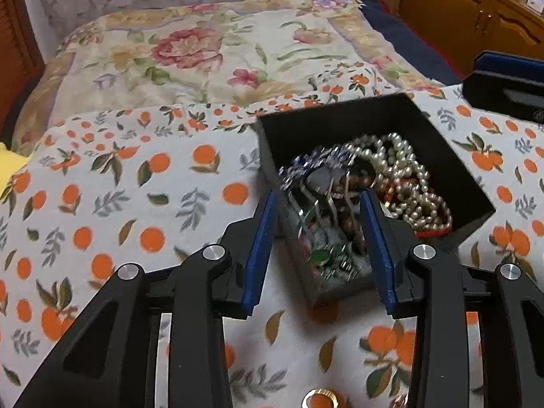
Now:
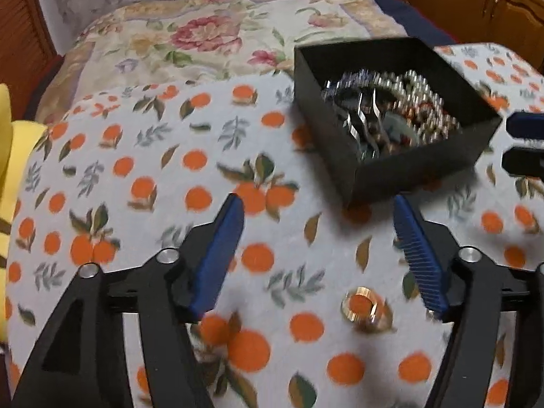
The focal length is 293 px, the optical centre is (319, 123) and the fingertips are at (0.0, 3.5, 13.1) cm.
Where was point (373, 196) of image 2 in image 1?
[342, 293]
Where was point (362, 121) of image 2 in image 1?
[331, 207]
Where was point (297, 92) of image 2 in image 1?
[262, 161]
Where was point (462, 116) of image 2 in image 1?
[450, 195]
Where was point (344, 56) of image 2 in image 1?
[318, 120]
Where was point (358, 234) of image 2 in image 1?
[322, 334]
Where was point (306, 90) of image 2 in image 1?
[269, 168]
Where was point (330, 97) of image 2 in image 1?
[298, 177]
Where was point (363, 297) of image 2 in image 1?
[324, 397]
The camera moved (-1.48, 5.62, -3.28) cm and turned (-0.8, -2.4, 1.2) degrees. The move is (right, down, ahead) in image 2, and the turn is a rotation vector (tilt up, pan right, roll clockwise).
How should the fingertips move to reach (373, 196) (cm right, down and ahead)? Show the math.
Match in image 1: (342, 293)
Lens distortion: too large to triangulate
Depth by eye ~ 19.2 cm
Right of the camera ~ 3.7 cm
Down from the camera ~ 4.9 cm
Offset = (right, down, depth) - fingertips = (3.7, 4.9, 19.2) - (0.0, 3.5, 13.1) = (3.7, 1.4, 6.1) cm
Would the fingertips close on that exact spot? no
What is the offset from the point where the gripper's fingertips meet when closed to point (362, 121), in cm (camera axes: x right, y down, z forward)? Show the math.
Match in image 1: (331, 207)
Lens distortion: small
Corrected for the turn = (331, 207) rotated by (0.8, 2.4, -1.2) degrees = (345, 202)
Shift in y = 202 - 121 = 81 px
Pixels from centre = 202 - 123 = 79 px
Depth = (focal length * move down - pixels from centre * move ahead) / shift = (293 * 5.62 - 79 * (-3.28)) / 81 = (1646.66 - (-259.12)) / 81 = 1905.78 / 81 = 23.5 cm
Right of the camera = (x - centre x) * depth / focal length = (362 - 319) * 23.5 / 293 = 3.4 cm
Down from the camera = (y - centre y) * depth / focal length = (121 - 123) * 23.5 / 293 = -0.2 cm
Offset = (right, down, depth) - fingertips = (3.4, -0.2, 23.5) - (0.0, 3.5, 13.1) = (3.4, -3.7, 10.4) cm
Would the fingertips close on that exact spot? no
